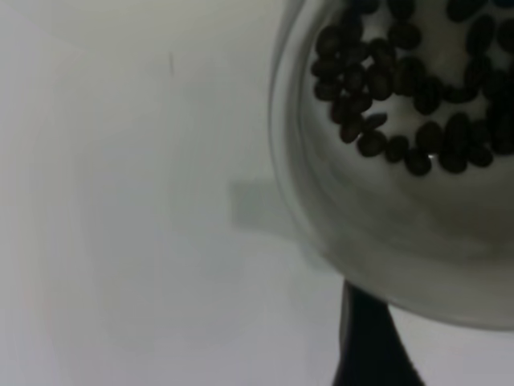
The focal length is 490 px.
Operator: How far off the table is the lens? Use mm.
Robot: 163 millimeters
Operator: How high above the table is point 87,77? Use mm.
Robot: 0 millimeters
